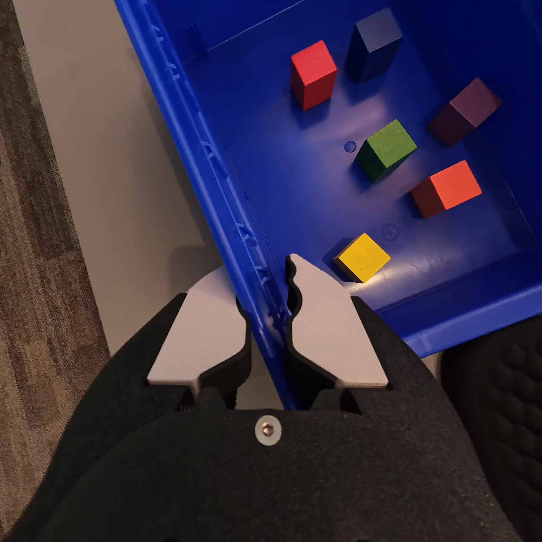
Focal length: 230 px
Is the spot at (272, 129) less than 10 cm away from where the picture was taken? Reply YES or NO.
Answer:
NO
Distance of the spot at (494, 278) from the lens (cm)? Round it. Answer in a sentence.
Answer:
The spot at (494, 278) appears at a camera distance of 15 cm.
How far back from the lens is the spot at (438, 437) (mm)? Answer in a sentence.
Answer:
Seen from the camera, the spot at (438, 437) lies at a depth of 52 mm.
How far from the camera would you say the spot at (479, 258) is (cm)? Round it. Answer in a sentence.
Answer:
Along the camera's viewing axis, the spot at (479, 258) is 17 cm out.
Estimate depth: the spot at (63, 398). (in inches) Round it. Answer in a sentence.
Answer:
The spot at (63, 398) sits 39 in from the camera.
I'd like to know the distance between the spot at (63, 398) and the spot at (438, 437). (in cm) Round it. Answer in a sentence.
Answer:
The Euclidean distance from the spot at (63, 398) to the spot at (438, 437) measures 144 cm.
